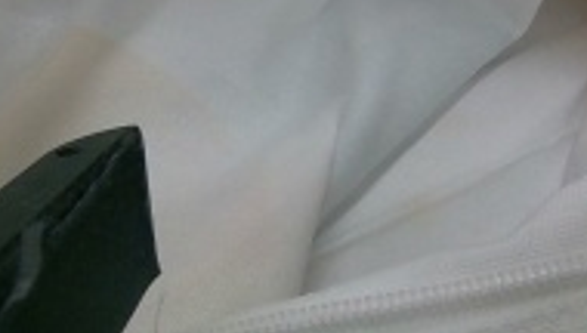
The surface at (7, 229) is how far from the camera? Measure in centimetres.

About 7.3 cm from the camera.

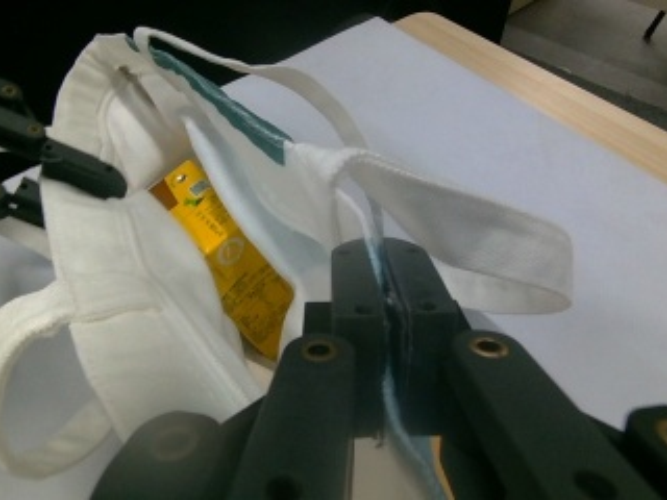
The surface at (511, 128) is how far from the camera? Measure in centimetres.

About 38.6 cm from the camera.

